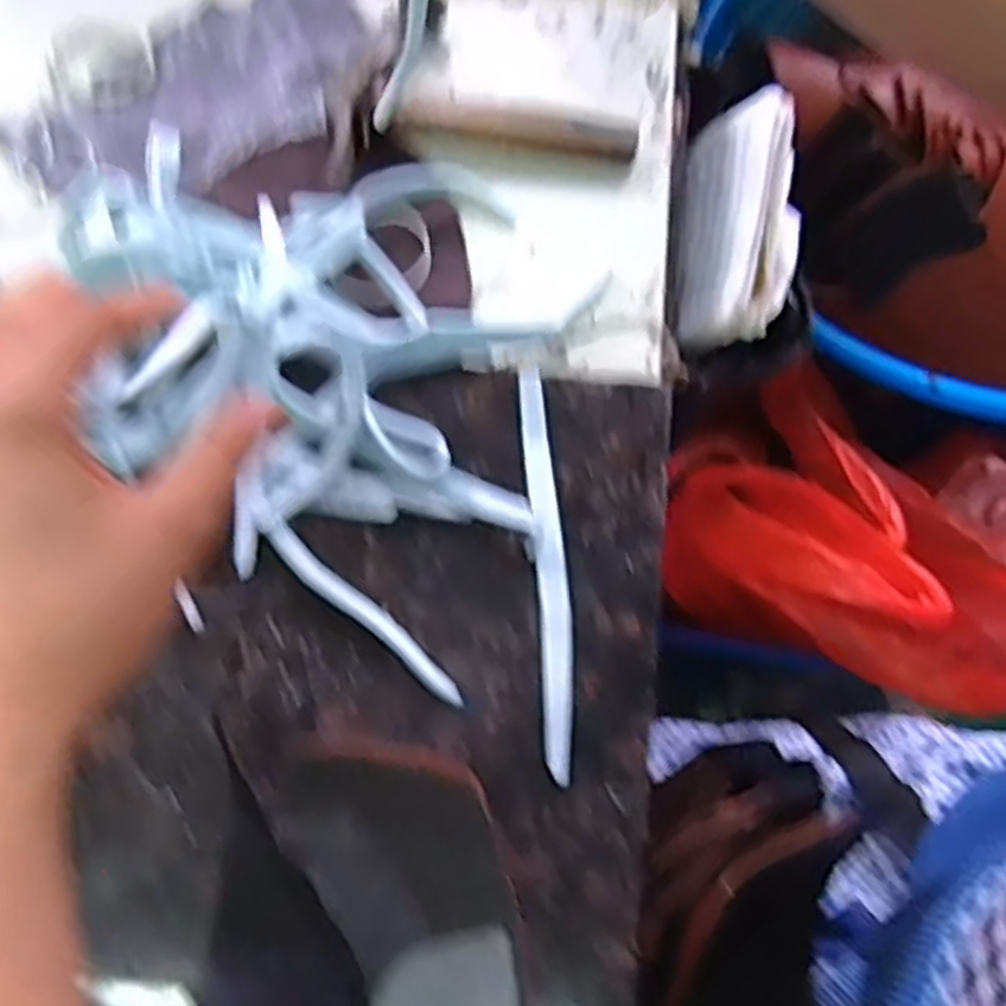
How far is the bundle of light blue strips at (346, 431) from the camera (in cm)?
39.4
